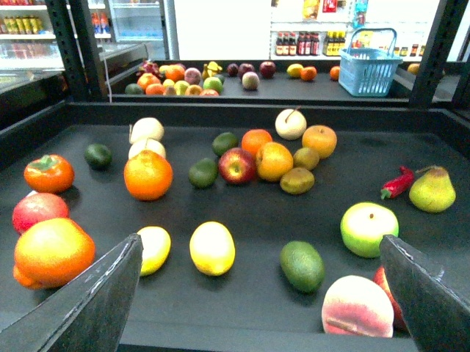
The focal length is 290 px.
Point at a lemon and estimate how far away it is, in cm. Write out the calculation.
Pixel: (212, 248)
Edges: (212, 221), (212, 276)
Apparent size = 276 - 221 = 55 px
True size ≈ 8.4 cm
Distance = focal length × true size / apparent size = 290 × 8.4 / 55 = 44.3 cm
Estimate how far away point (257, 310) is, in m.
0.40
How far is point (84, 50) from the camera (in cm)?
99.7
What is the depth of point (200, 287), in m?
0.43
